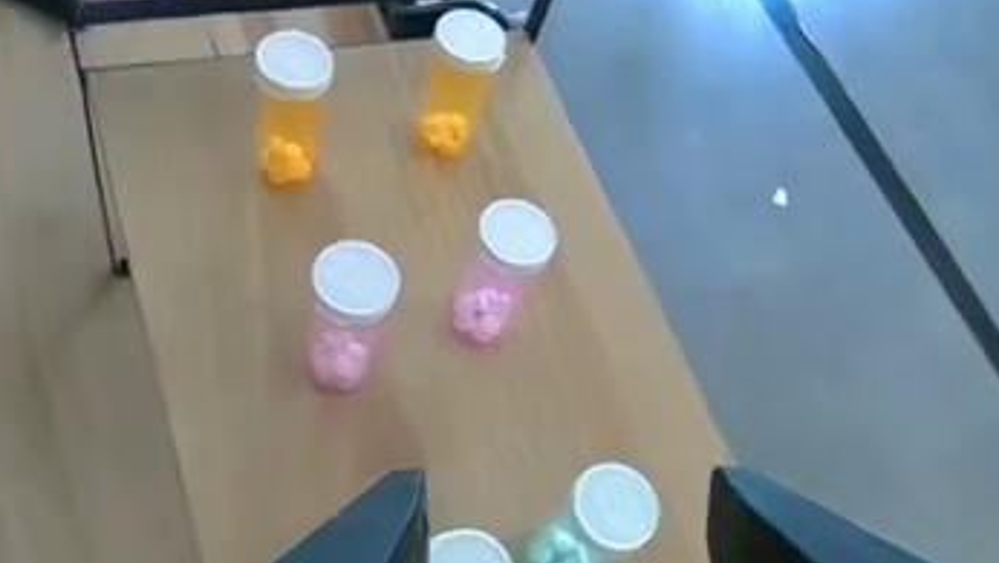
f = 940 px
Suppose the picture is mirrored left-to-right. Is the translucent pink bottle at (518, 232) then to the right or left of the cap at (350, 272)?
1. left
2. right
Answer: 1.
Measuring horizontal pixel position from the image's left edge, is the translucent pink bottle at (518, 232) farther from that edge than the cap at (350, 272)?
1. yes
2. no
Answer: 1.
